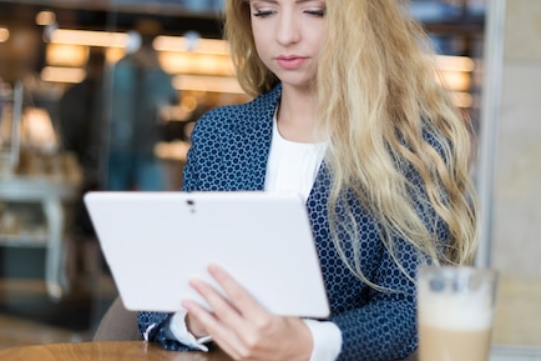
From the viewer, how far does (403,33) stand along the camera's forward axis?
158 cm

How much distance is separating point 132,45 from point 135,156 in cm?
81

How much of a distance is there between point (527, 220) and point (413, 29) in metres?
2.15

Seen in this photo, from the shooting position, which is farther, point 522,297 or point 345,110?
point 522,297

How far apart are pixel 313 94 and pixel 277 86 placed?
101 millimetres

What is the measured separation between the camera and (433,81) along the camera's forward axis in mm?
1583

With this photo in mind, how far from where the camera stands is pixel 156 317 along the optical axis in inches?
56.3

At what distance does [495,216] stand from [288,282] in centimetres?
263

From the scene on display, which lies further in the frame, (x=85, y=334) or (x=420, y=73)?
(x=85, y=334)

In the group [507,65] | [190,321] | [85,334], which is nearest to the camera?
[190,321]

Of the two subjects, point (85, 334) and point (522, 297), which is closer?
point (522, 297)

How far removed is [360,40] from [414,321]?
1.33 feet

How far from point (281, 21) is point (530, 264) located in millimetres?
2424

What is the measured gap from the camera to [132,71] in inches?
258

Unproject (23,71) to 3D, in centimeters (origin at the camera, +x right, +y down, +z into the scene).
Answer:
(-180, -79, 737)

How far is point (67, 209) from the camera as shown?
660 centimetres

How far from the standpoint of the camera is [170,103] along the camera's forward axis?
6623mm

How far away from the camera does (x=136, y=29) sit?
6.65 metres

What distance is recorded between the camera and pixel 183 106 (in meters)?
6.64

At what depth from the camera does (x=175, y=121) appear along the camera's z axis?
21.5 ft

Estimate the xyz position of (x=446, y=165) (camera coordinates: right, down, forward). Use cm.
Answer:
(26, -2, 153)

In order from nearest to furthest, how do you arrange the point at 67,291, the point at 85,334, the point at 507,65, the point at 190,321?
1. the point at 190,321
2. the point at 507,65
3. the point at 85,334
4. the point at 67,291

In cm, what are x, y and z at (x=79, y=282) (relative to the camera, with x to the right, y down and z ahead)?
(-121, 65, 647)
